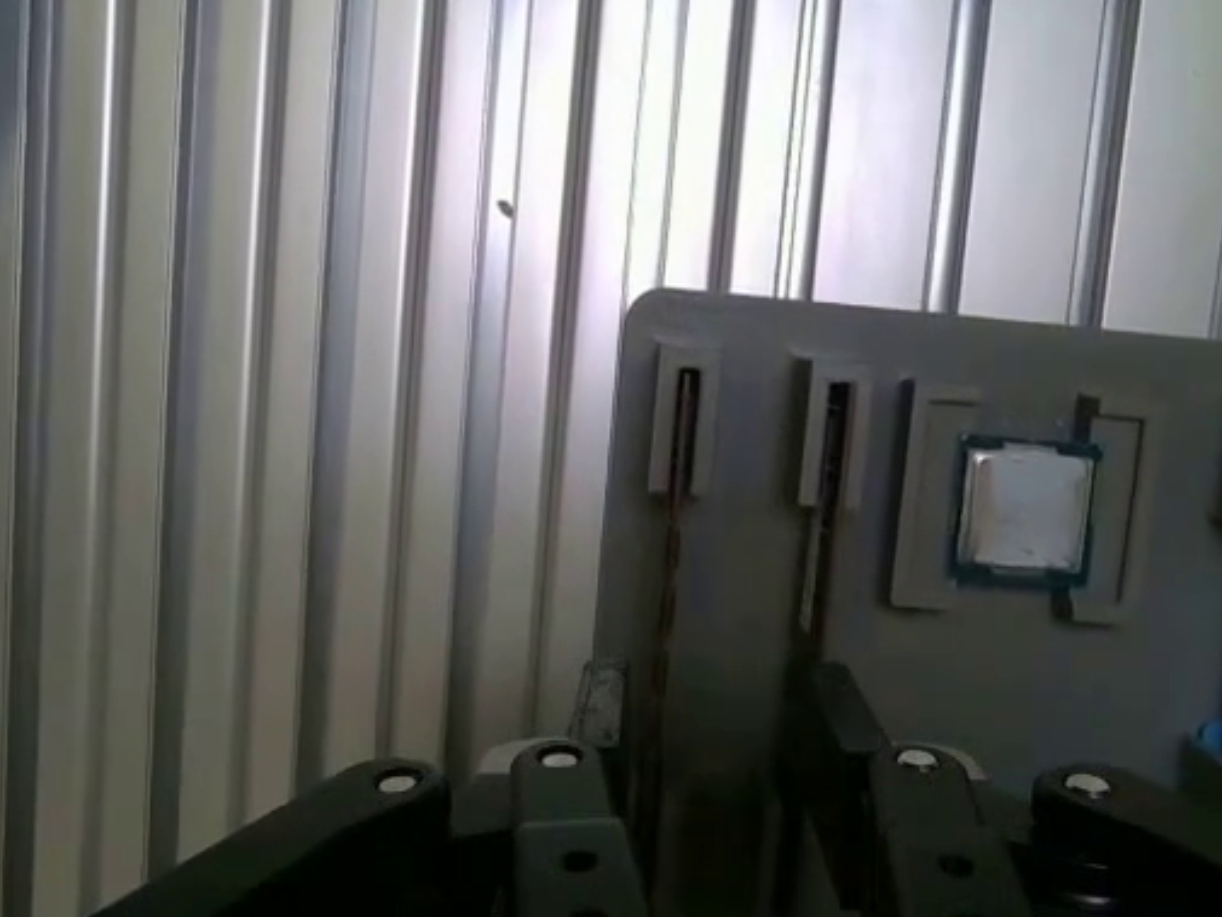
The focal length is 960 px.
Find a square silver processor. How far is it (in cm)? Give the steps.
Location: (1024, 489)
Opposite edges: (963, 502), (1088, 516)
Apparent size = sqrt((1088 - 963)^2 + (516 - 502)^2) = 126 px
True size: about 3.2 cm
Distance = focal length * true size / apparent size = 960 * 3.2 / 126 = 24.4 cm
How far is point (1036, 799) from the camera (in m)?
0.110
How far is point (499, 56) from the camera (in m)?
0.247
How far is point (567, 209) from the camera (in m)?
0.250
